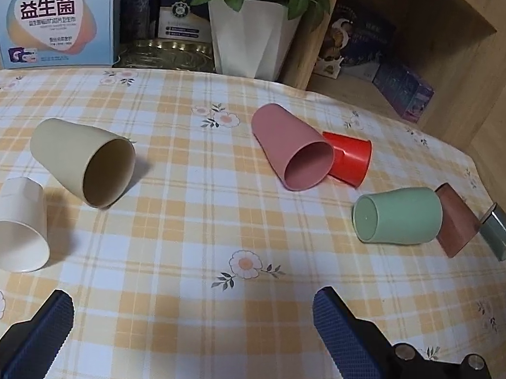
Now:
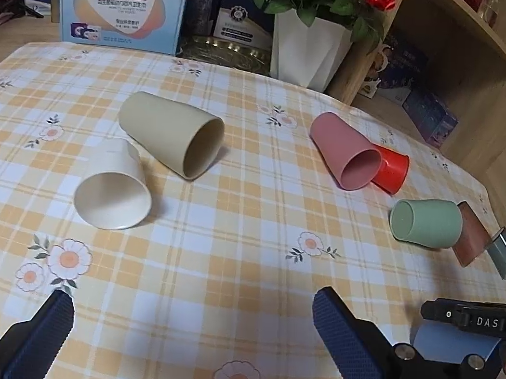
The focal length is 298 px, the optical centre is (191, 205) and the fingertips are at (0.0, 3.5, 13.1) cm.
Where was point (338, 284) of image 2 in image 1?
[280, 309]
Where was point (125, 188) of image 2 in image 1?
[24, 230]
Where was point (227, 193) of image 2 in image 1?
[144, 217]
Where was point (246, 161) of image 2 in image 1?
[171, 175]
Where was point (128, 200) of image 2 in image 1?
[30, 242]
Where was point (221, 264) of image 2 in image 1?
[132, 300]
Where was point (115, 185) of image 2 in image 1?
[16, 228]
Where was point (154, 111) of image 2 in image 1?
[55, 139]
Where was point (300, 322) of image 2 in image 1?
[229, 359]
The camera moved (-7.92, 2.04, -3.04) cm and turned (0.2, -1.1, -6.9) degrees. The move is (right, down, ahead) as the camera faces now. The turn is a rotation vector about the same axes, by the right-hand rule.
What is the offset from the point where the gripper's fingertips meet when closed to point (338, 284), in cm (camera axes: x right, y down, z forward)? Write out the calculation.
Match in image 1: (280, 309)
Lens distortion: too large to triangulate
Depth by eye ~ 27.0 cm
Right of the camera ~ 15.0 cm
Down from the camera ~ 8.1 cm
Offset = (right, down, depth) - fingertips = (15.0, 8.1, 27.0) - (0.0, 3.5, 13.1) = (15.0, 4.6, 13.9) cm
Would closing now pinch that exact spot? no
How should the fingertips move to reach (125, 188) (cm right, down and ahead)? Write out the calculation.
Match in image 1: (24, 230)
Lens distortion: too large to triangulate
Depth by eye ~ 25.6 cm
Right of the camera = (x - centre x) * depth / focal length = (125 - 191) * 25.6 / 298 = -5.7 cm
Down from the camera = (y - centre y) * depth / focal length = (188 - 205) * 25.6 / 298 = -1.5 cm
Offset = (right, down, depth) - fingertips = (-5.7, -1.5, 25.6) - (0.0, 3.5, 13.1) = (-5.7, -5.0, 12.5) cm
Would closing now pinch that exact spot? no
